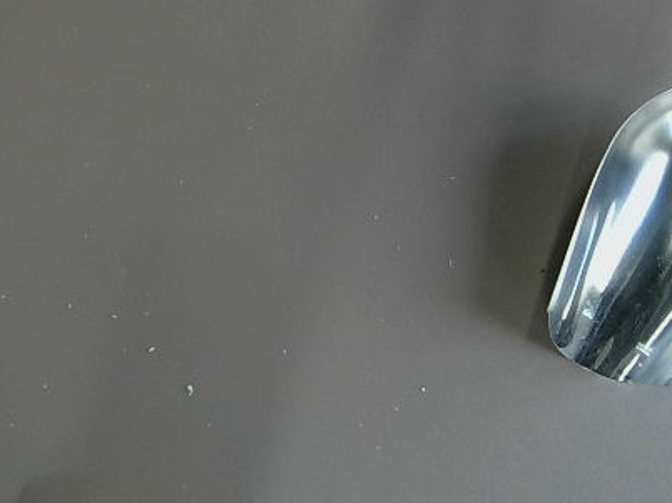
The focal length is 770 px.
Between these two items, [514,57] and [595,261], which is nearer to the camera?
[595,261]

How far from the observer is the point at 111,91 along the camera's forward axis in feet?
1.279

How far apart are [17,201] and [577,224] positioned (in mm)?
274

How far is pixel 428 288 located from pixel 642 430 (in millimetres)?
126

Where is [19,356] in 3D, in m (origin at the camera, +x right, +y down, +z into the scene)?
(-0.155, 0.051, 0.385)

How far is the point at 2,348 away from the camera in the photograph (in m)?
0.385

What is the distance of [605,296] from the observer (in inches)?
14.59

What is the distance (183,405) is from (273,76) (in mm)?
170

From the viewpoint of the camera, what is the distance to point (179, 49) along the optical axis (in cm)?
39.1

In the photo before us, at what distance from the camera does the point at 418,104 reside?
390 millimetres

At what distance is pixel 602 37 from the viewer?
39.1 centimetres

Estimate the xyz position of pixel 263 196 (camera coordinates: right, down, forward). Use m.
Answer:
(-0.037, -0.028, 0.388)

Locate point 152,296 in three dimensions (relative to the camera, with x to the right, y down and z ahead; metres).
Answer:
(-0.090, 0.022, 0.386)

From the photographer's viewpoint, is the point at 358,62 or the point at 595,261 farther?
the point at 358,62

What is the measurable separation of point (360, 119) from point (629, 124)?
12.9cm

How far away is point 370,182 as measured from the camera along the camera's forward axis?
0.388 metres

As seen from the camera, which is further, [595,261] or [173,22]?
[173,22]

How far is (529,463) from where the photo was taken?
384 millimetres

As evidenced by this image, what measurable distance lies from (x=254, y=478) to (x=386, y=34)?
0.232 m

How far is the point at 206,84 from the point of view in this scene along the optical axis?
1.280 ft

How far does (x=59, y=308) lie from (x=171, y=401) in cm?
7.2
